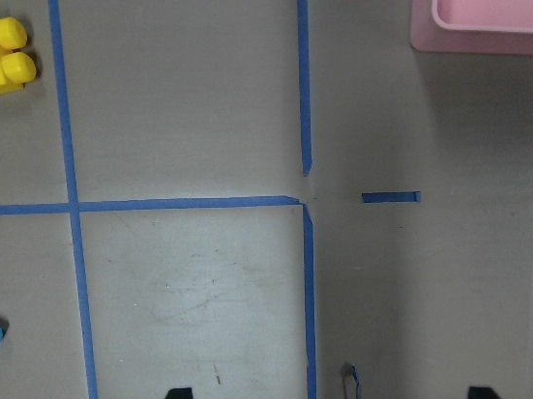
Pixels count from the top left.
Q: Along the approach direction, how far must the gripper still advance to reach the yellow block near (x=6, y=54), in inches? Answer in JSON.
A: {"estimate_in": 10.9}
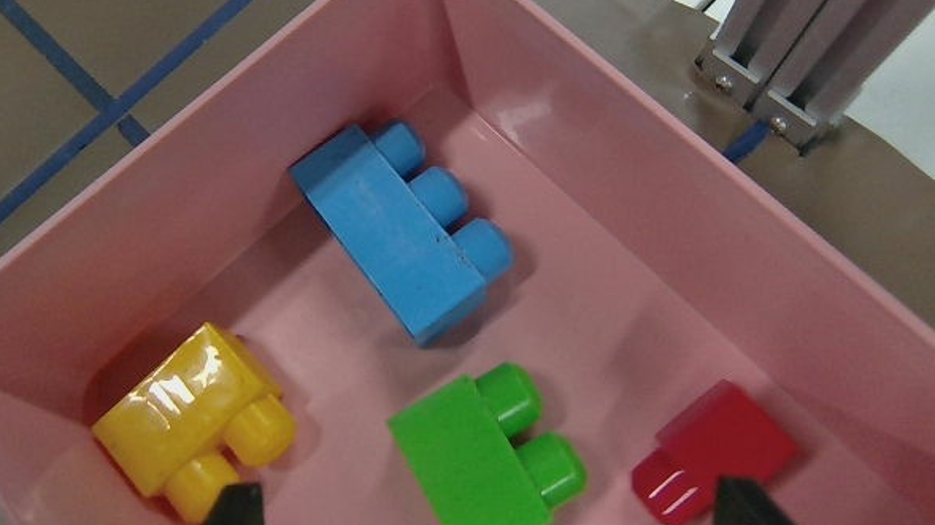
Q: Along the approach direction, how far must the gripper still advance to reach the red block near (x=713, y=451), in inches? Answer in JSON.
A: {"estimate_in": 4.9}
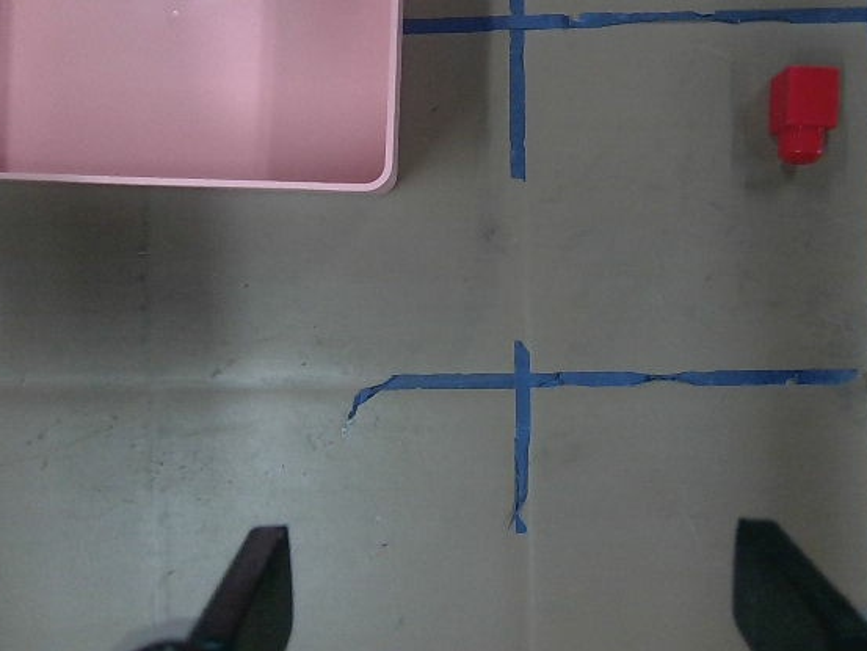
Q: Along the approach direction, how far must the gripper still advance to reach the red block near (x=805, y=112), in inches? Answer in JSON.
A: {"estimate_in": 12.1}
